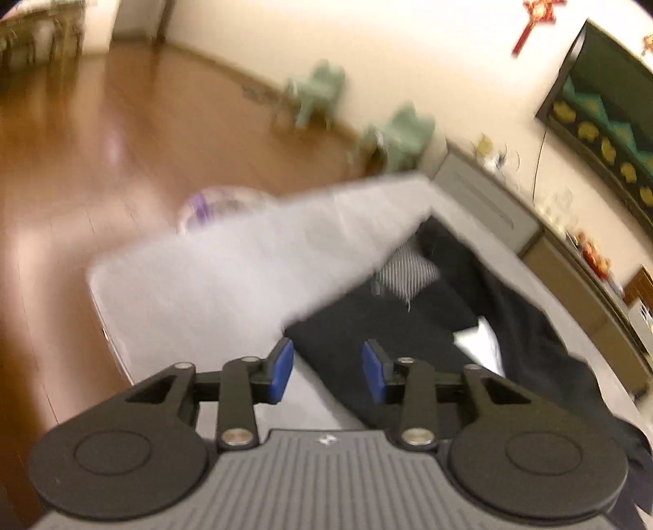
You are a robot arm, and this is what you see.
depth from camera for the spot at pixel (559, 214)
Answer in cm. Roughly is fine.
123

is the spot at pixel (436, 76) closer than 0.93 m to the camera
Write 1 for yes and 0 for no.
0

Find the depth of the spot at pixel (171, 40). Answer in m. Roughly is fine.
2.95

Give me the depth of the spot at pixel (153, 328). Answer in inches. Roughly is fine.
9

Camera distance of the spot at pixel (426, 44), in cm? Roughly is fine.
150

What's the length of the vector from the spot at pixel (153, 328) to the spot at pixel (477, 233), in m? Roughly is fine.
0.62

